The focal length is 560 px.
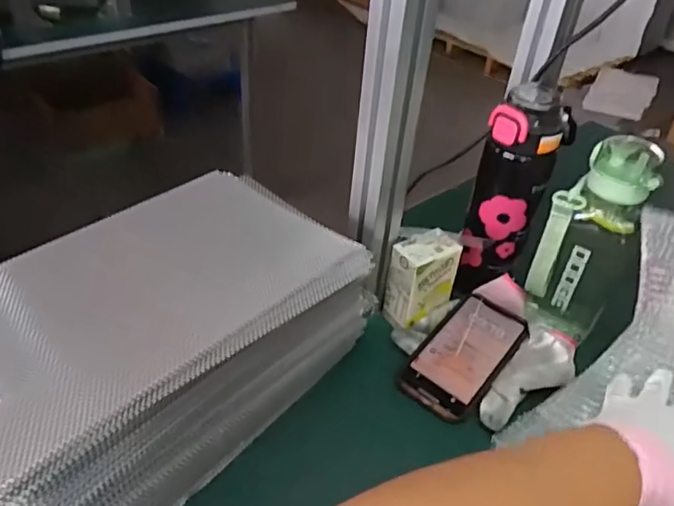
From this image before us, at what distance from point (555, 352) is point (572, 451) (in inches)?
9.40

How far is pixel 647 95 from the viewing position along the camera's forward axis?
8.222 feet

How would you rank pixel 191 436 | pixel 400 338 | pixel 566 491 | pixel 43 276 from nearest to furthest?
pixel 566 491 < pixel 191 436 < pixel 43 276 < pixel 400 338

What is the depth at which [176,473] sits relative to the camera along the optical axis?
44.1cm

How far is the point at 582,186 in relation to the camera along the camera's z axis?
1.861 feet

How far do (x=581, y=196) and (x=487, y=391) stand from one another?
218 mm

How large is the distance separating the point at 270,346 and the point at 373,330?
0.564ft

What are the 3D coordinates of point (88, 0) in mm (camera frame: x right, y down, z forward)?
(-675, -687, 1516)

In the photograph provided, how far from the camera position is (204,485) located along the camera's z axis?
48.4 centimetres

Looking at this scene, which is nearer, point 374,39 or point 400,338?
point 374,39

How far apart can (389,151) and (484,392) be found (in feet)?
0.856

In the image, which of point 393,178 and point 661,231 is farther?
point 393,178

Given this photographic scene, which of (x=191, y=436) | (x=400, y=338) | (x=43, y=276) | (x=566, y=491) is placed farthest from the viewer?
(x=400, y=338)

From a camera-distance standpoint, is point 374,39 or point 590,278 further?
point 590,278

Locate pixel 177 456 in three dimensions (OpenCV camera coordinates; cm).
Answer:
(-12.4, 15.9, 43.4)

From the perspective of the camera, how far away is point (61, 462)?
0.349 meters

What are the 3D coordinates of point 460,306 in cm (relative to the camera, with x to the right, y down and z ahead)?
(14.2, 6.2, 64.3)

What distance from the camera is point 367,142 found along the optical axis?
0.526 meters

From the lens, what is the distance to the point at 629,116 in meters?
2.553

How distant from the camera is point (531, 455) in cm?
33.4

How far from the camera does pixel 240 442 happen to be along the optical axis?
509mm

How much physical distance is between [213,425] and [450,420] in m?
0.234

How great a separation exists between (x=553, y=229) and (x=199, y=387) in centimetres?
38.6
